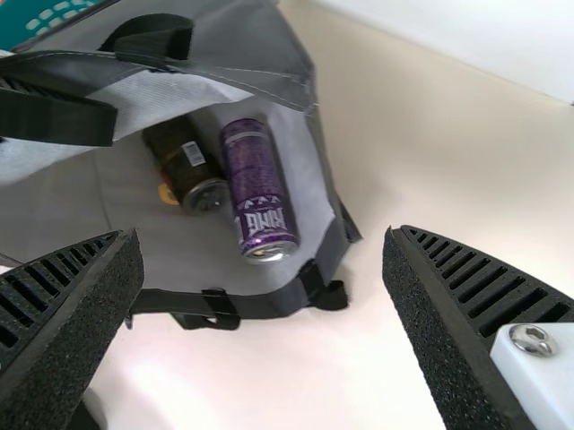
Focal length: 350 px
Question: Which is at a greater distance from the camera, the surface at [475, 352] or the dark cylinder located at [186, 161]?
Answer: The dark cylinder located at [186, 161].

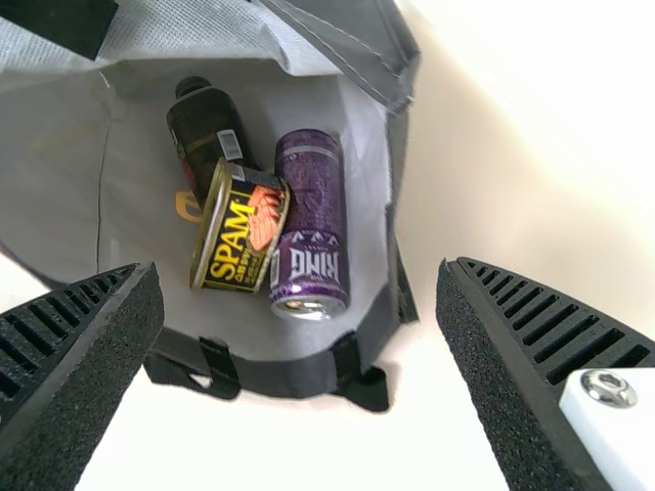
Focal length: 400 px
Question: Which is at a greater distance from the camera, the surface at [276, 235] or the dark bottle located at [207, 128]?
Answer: The dark bottle located at [207, 128].

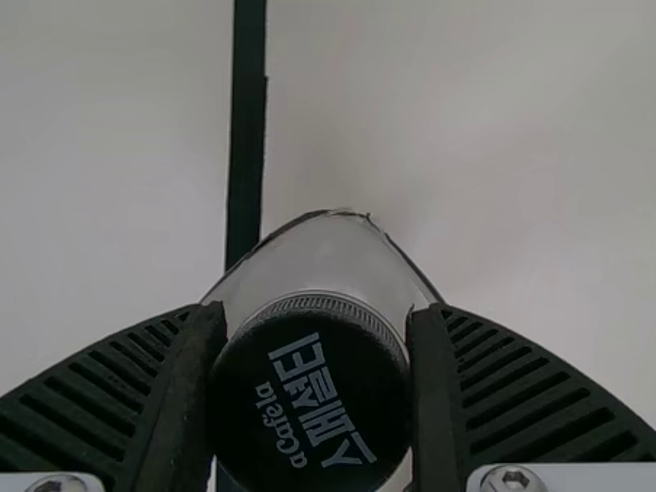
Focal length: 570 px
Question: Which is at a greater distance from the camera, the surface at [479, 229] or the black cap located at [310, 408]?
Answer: The surface at [479, 229].

